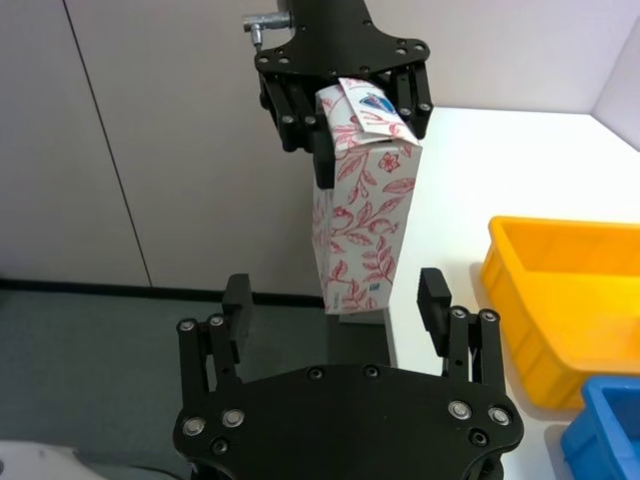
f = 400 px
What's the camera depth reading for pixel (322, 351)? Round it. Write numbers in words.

One hundred eleven centimetres.

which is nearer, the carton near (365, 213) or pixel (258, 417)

Pixel (258, 417).

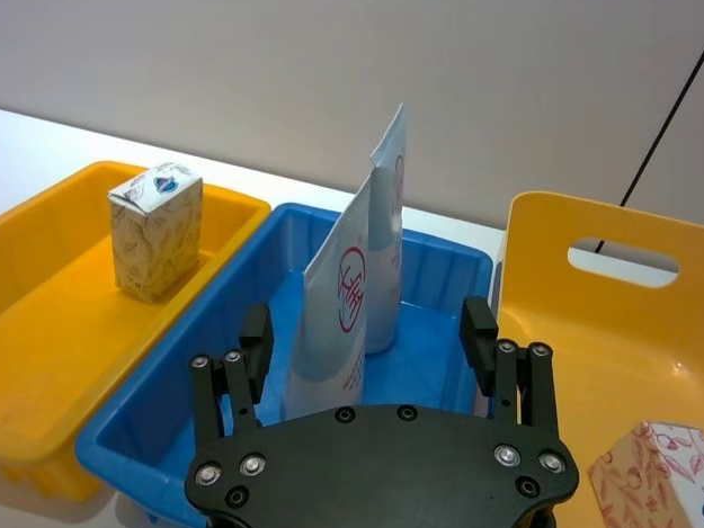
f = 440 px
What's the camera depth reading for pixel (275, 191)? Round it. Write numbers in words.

Fifty-one centimetres.

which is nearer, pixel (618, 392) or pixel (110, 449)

Pixel (110, 449).

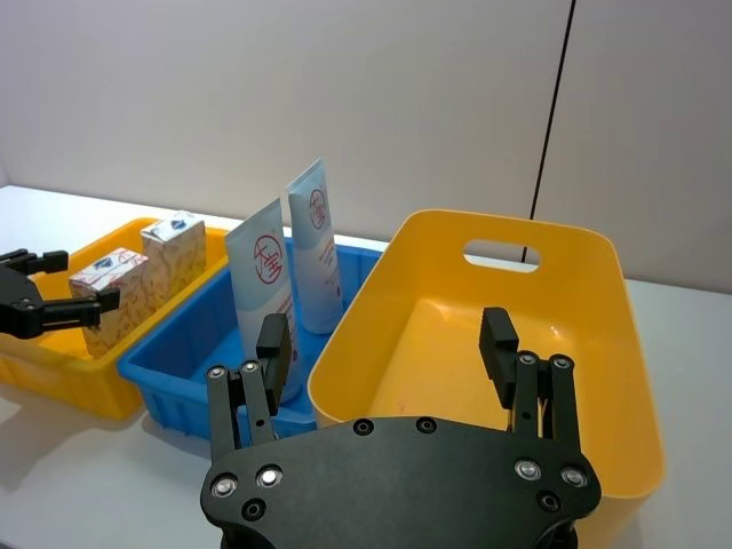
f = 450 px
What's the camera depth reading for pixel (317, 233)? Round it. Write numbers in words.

Forty-one centimetres.

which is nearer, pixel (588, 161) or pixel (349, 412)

Pixel (349, 412).

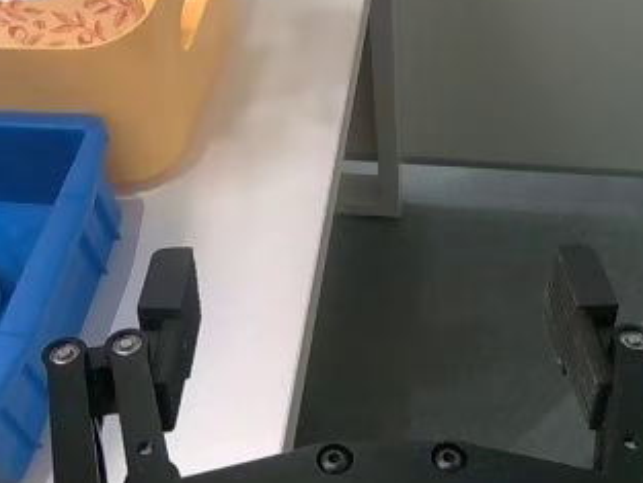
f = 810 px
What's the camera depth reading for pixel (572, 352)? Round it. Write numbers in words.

Seventeen centimetres.

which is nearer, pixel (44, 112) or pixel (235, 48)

Pixel (44, 112).

